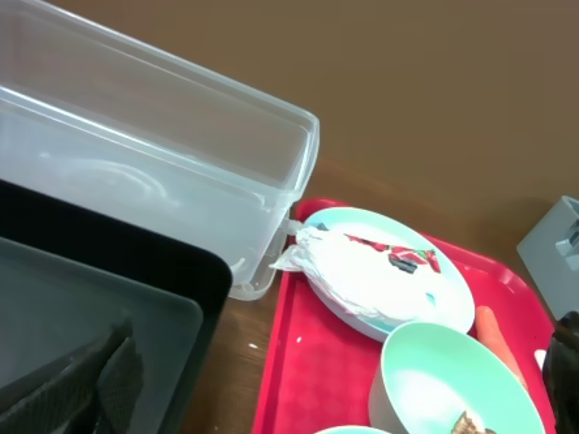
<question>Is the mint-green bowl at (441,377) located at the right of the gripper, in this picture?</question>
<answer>yep</answer>
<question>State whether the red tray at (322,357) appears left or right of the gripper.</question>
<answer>left</answer>
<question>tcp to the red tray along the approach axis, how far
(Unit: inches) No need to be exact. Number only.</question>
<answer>6</answer>
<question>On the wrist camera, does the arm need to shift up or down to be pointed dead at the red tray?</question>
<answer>down</answer>
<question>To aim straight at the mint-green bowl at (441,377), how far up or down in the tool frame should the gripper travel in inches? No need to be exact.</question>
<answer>down by 8</answer>
